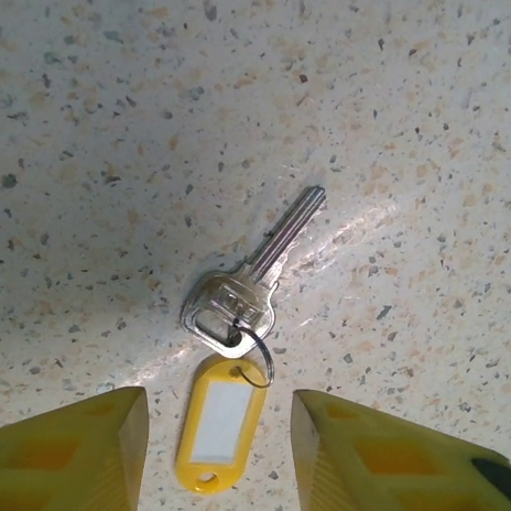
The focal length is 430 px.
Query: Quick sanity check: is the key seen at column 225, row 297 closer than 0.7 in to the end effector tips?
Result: No
